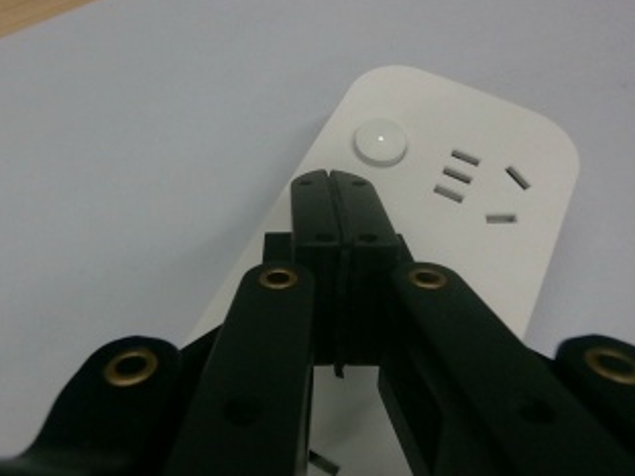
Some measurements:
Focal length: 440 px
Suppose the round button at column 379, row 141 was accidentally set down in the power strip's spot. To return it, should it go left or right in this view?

left

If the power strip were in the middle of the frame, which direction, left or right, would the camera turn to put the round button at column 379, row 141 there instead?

left

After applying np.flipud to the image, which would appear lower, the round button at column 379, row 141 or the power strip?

the round button

